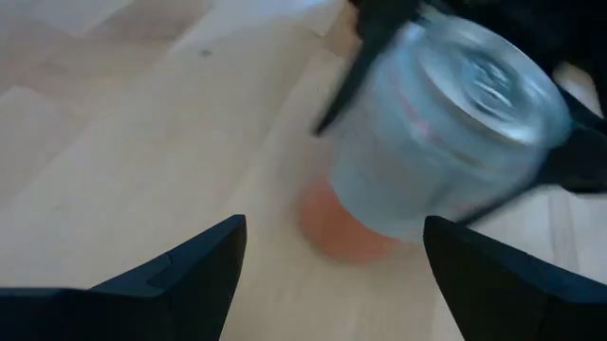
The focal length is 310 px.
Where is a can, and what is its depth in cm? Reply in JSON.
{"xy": [451, 126], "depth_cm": 10.0}
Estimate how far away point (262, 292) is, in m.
0.16
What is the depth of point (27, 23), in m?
0.20
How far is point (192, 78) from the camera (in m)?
0.21
